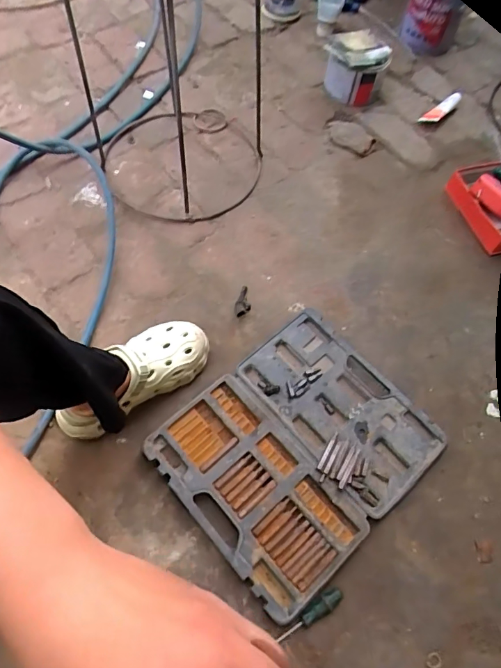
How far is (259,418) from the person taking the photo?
724 mm

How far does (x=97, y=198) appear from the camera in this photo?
0.944 meters

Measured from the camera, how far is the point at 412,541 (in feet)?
2.219

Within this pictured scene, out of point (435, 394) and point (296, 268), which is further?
point (296, 268)

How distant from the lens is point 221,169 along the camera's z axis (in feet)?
3.349

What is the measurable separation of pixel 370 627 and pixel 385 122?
1.085m

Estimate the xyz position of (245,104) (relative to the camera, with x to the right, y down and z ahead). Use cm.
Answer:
(-1.3, -59.4, 112.7)

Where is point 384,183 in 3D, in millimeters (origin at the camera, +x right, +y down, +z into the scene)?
(308, -347, 1004)

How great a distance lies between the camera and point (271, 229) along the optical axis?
3.043ft

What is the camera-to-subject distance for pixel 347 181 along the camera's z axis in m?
1.013

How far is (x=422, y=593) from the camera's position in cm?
64.5

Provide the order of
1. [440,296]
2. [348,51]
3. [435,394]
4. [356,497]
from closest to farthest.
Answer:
[356,497]
[435,394]
[440,296]
[348,51]

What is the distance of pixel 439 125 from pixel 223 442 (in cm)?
96.7

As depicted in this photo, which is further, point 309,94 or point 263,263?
point 309,94

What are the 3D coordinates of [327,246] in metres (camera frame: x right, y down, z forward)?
(0.162, -0.184, 0.921)

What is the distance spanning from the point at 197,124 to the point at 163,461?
81.6cm

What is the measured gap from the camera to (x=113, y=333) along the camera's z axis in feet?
2.604

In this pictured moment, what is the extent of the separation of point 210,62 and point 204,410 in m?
1.012

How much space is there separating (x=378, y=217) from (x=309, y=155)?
0.237 metres

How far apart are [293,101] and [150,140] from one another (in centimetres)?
38.8

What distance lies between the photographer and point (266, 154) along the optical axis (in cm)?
103.0

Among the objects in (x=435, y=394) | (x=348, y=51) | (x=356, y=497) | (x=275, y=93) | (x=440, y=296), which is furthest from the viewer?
(x=275, y=93)
